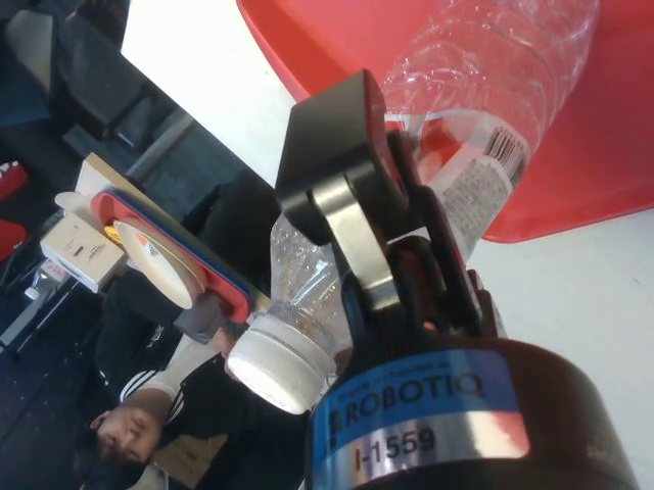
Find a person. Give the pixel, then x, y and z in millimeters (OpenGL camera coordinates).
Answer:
[133, 428], at (-539, -476, -1729)

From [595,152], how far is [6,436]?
4.35m

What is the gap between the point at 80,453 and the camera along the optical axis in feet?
5.62

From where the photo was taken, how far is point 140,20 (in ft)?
1.72

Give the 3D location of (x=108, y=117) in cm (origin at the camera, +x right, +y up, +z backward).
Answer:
(-55.0, 34.6, -156.5)

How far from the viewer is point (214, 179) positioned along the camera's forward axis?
9.050 ft

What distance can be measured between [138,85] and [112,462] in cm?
100.6

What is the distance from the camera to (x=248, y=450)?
316.9 centimetres

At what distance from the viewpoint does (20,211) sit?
2.70 metres

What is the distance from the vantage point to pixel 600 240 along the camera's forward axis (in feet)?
1.36

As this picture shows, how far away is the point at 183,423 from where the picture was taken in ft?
6.09

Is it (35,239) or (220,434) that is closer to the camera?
(220,434)

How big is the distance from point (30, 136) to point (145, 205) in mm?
1455

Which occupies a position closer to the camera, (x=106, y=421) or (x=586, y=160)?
(x=586, y=160)

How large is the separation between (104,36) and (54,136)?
4.271 feet

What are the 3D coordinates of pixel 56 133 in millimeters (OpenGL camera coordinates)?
(-1055, 478, -2433)

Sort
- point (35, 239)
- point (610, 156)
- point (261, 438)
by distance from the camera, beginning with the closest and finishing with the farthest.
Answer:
1. point (610, 156)
2. point (35, 239)
3. point (261, 438)

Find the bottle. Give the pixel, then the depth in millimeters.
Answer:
[489,72], 240 millimeters

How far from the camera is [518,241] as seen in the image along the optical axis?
433 mm
